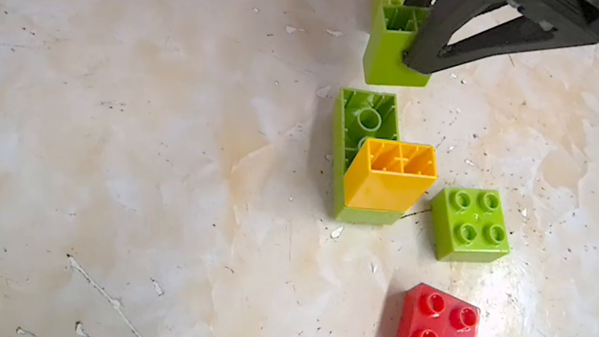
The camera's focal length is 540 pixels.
- More than 0.7 inches wide: is that true of the green brick at 465,212?
= Yes
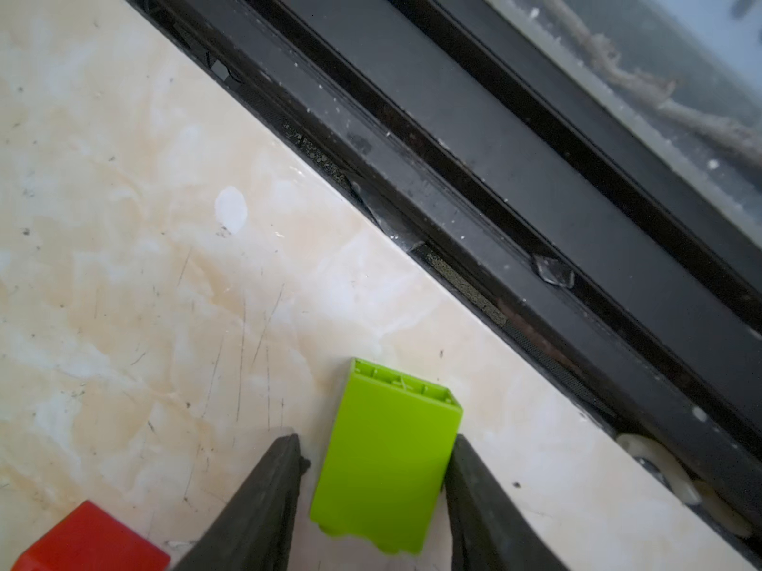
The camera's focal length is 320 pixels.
- More than 2.4 inches wide: is that true of the tall lime-green brick at 399,415?
= No
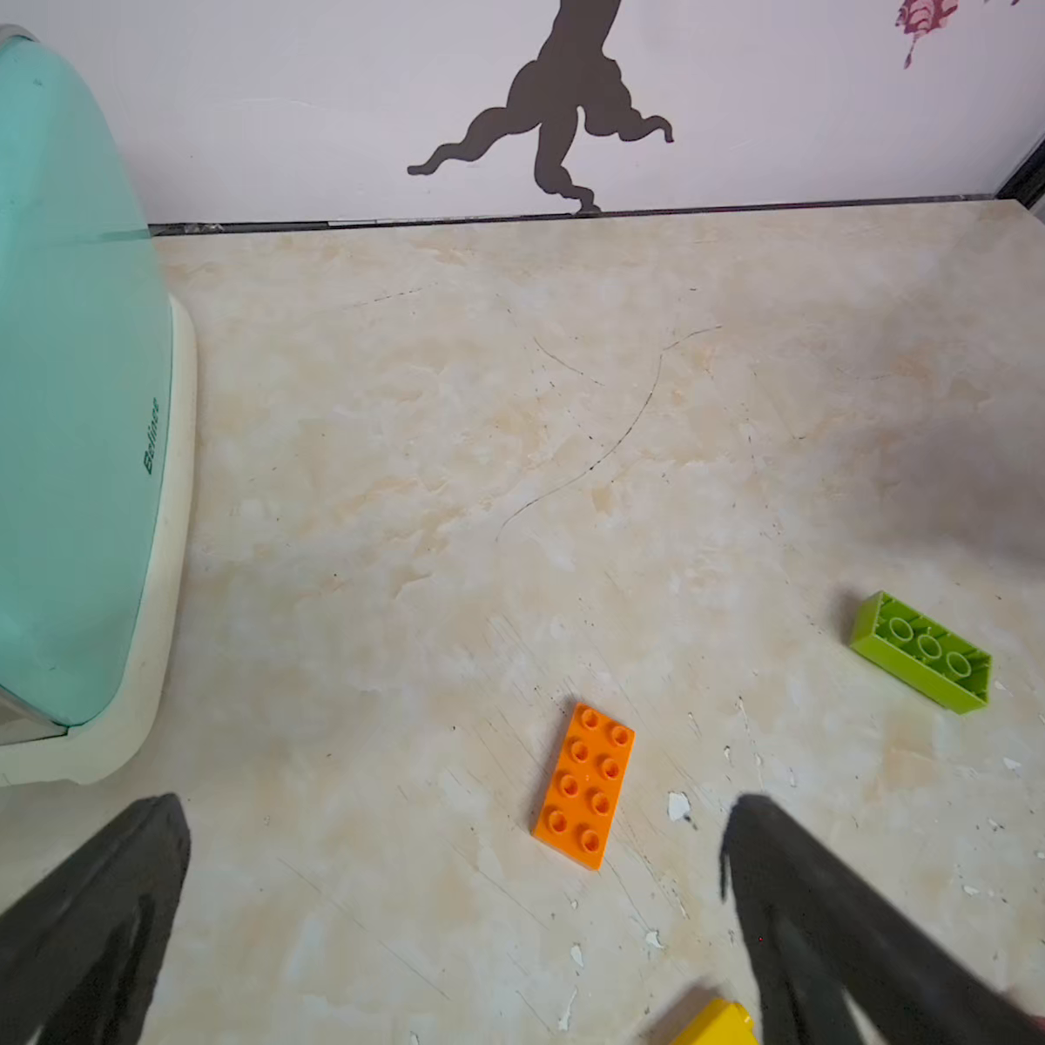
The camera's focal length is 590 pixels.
- More than 0.6 inches wide: is that true of the orange brick at 579,807?
= Yes
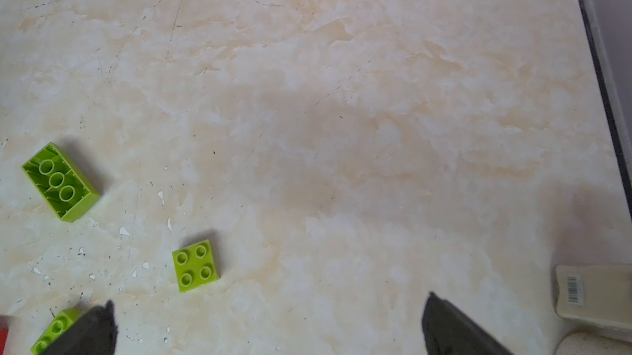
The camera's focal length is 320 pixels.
- More than 0.61 inches wide: is that true of the small lime brick at 195,263?
= Yes
